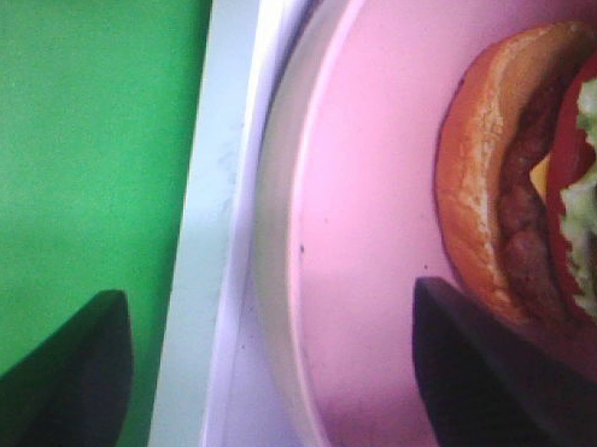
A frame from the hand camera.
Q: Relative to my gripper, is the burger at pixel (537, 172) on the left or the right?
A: The answer is right.
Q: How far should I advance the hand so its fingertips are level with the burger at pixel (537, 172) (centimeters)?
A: I'd say 7.0 centimeters.
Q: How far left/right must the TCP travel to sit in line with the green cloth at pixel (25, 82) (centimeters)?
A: From here, 6.7 centimeters left.
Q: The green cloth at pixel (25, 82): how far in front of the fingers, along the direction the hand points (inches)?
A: 2.8 inches or so.
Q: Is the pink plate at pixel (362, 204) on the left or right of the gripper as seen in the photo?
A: Right, as far as I can tell.
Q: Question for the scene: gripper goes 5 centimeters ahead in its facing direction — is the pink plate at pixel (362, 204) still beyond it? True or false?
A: true
